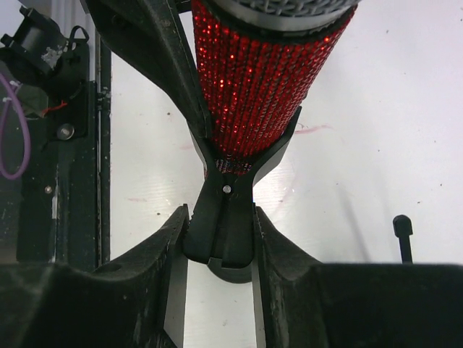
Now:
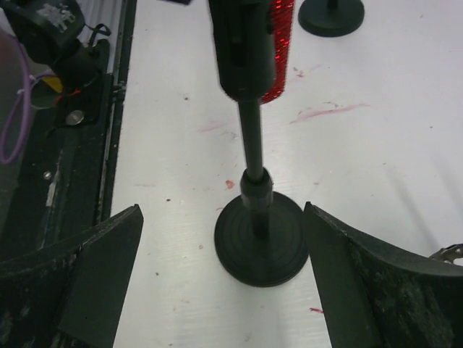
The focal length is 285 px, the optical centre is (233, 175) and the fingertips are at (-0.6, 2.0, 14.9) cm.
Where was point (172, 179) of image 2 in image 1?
[160, 194]
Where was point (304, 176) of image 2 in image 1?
[271, 194]
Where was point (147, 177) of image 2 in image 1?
[139, 192]
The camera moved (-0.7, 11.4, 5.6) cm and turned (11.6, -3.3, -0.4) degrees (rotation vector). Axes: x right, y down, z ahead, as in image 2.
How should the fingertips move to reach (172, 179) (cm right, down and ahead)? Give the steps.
Match in image 1: (160, 194)
Lens distortion: small
Corrected for the turn = (160, 194) rotated by (-11.6, 3.3, 0.4) degrees = (175, 252)
Parallax in y = 252 − 179 = 73 px
Pixels from centre = 252 − 175 = 77 px
Depth = (focal length × move down − pixels from centre × move ahead) / parallax = (285 × 11.4 − 77 × 5.6) / 73 = (3249 − 431.2) / 73 = 2817.8 / 73 = 38.6 cm
Right of the camera = (x − centre x) × depth / focal length = (172 − 233) × 38.6 / 285 = -8.3 cm
Down from the camera = (y − centre y) × depth / focal length = (179 − 175) × 38.6 / 285 = 0.5 cm
Offset = (right, down, depth) − fingertips = (-8.3, 0.5, 38.6) − (-0.6, 2.0, 14.9) = (-7.7, -1.5, 23.7) cm
Between the fingers? no
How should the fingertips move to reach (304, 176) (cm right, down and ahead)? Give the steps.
Match in image 1: (271, 194)
Lens distortion: small
Corrected for the turn = (271, 194) rotated by (-11.6, 3.3, 0.4) degrees = (289, 254)
Parallax in y = 254 − 176 = 78 px
Pixels from centre = 254 − 175 = 79 px
Depth = (focal length × move down − pixels from centre × move ahead) / parallax = (285 × 11.4 − 79 × 5.6) / 78 = (3249 − 442.4) / 78 = 2806.6 / 78 = 36.0 cm
Right of the camera = (x − centre x) × depth / focal length = (304 − 233) × 36.0 / 285 = 9.0 cm
Down from the camera = (y − centre y) × depth / focal length = (176 − 175) × 36.0 / 285 = 0.1 cm
Offset = (right, down, depth) − fingertips = (9.0, 0.1, 36.0) − (-0.6, 2.0, 14.9) = (9.6, -1.9, 21.1) cm
Between the fingers? no
